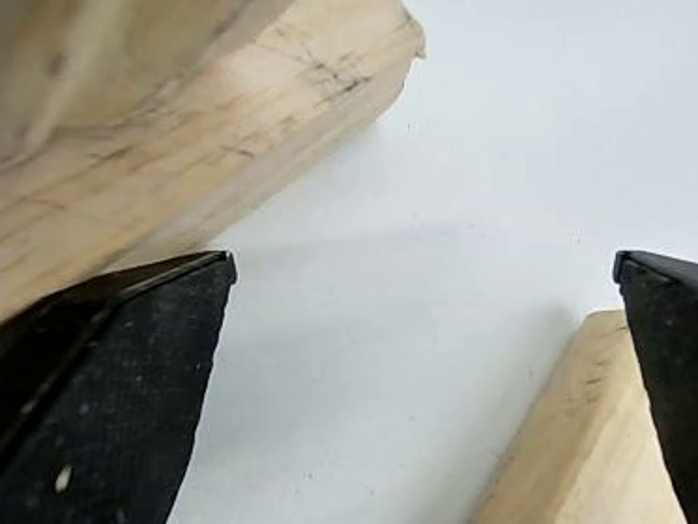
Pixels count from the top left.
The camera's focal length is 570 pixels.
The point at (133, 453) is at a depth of 75mm.
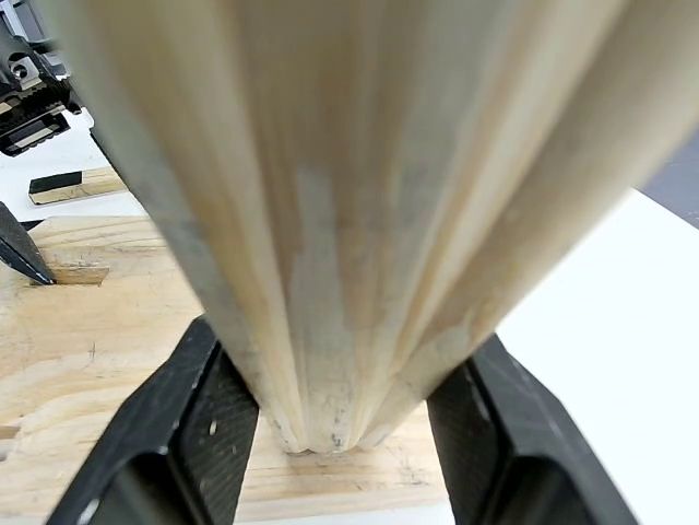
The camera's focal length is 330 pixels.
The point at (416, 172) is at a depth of 118mm.
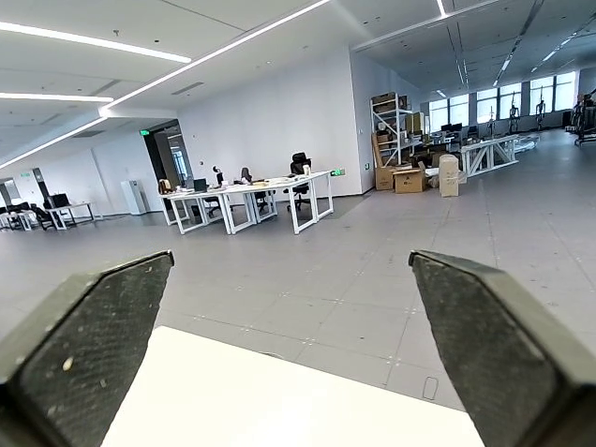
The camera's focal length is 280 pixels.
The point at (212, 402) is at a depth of 428mm.
